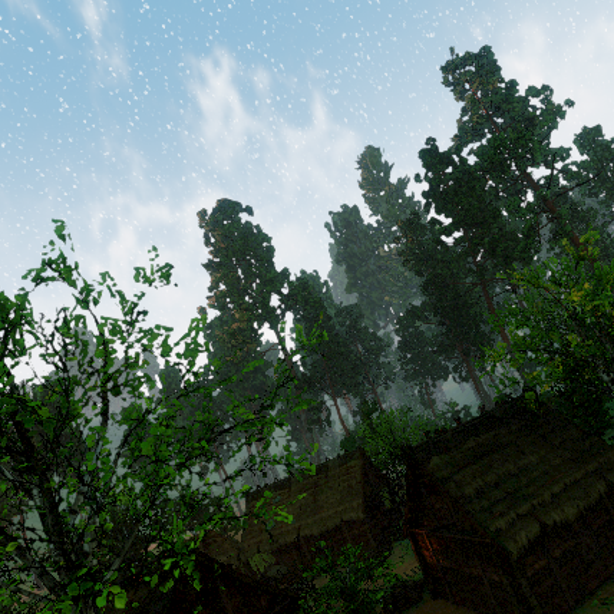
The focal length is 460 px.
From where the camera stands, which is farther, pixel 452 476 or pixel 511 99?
pixel 511 99

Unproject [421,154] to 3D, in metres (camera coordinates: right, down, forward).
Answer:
(18.17, -23.67, 71.86)

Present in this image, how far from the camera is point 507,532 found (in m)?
16.6

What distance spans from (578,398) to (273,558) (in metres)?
27.9

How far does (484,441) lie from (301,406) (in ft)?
39.5

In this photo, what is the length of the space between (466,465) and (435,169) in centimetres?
5668

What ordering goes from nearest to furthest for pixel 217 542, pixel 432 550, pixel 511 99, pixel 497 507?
1. pixel 497 507
2. pixel 432 550
3. pixel 217 542
4. pixel 511 99

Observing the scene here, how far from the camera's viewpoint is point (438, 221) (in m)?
67.6

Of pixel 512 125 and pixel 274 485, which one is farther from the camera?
pixel 512 125

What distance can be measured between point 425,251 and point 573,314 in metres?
52.0

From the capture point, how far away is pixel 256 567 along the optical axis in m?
38.9

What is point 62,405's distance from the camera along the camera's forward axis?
11168 mm

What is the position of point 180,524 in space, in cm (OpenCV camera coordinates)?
(-190, 333, 706)

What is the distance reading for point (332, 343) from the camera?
7565cm

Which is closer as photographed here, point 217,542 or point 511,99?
point 217,542

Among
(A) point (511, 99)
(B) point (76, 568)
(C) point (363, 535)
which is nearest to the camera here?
(B) point (76, 568)

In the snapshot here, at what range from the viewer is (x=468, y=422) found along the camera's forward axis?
73.1 ft

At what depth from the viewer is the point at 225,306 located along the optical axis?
267 feet

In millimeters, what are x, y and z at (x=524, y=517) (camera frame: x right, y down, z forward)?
(8837, 8541, 17153)

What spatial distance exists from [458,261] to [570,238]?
1587cm

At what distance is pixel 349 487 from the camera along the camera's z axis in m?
37.7

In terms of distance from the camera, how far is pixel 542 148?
6400 centimetres

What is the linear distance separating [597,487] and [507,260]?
48095 millimetres
